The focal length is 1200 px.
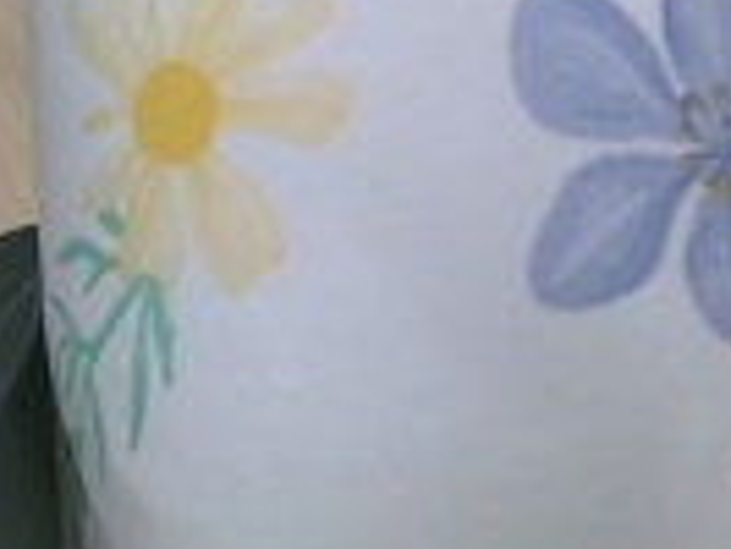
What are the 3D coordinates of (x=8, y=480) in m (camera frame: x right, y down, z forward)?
(-0.020, 0.011, 0.066)

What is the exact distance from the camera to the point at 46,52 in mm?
68

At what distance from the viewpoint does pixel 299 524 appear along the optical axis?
57mm

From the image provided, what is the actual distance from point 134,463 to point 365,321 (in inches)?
0.63

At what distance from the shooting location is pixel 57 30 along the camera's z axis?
6.6cm

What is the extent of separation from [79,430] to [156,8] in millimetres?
24

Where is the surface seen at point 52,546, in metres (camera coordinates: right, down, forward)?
(-0.019, 0.017, 0.073)

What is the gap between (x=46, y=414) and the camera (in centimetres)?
7.3

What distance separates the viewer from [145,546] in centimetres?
6.2

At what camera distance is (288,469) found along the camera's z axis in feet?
0.187

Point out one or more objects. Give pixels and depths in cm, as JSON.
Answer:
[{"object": "flowered white paper cup", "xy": [447, 205], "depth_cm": 5.5}]

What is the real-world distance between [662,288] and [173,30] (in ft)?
0.088

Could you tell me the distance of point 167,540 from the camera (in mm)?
61

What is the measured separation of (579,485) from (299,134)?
0.021m

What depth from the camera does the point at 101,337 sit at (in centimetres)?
6.4
